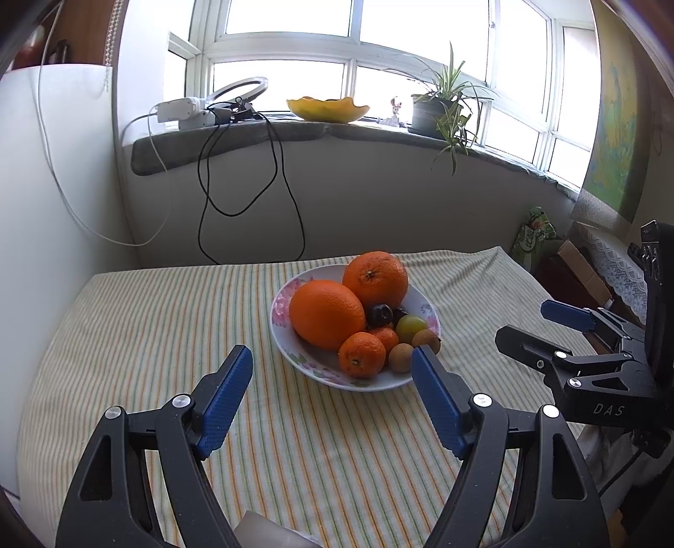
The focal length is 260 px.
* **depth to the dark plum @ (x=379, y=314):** 9.4 inches
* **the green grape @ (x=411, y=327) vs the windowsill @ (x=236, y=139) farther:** The windowsill
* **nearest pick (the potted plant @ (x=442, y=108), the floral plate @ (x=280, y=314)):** The floral plate
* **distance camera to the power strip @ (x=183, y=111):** 15.3 inches
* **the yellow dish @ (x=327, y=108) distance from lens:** 17.8 inches
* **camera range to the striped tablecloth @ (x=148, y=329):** 9.8 inches
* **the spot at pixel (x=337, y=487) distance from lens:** 5.8 inches
